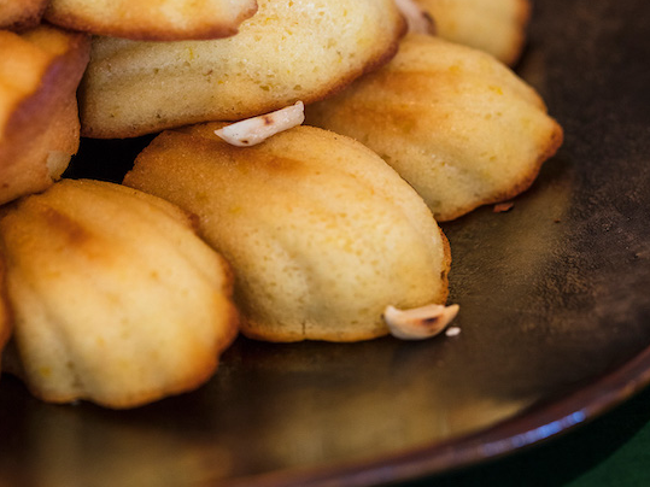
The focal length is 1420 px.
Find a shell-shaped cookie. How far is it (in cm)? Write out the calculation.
Location: (303, 228)
Endpoints: (144, 151), (443, 298)
Apparent size = √((443 − 144)² + (298 − 151)²) = 333 px
Actual size ≈ 6.3 cm
Distance from the camera = focal length × actual size ÷ apparent size = 1420 × 6.3 ÷ 333 = 26.9 cm
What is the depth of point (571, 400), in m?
0.24
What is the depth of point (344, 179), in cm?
27.1
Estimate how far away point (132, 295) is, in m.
0.25
